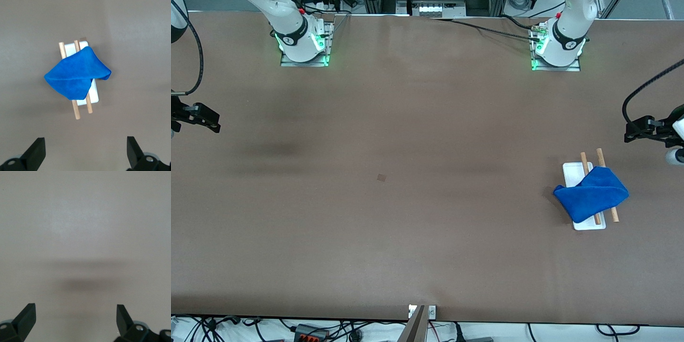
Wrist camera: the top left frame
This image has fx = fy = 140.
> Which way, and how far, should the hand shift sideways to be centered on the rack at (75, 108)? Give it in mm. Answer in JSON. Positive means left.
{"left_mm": 53}
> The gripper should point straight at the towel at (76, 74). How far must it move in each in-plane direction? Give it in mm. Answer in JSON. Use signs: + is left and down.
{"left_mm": 46, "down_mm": -76}
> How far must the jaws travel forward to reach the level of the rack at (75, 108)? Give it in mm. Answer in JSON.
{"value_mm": 271}
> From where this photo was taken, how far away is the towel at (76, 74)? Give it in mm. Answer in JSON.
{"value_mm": 405}
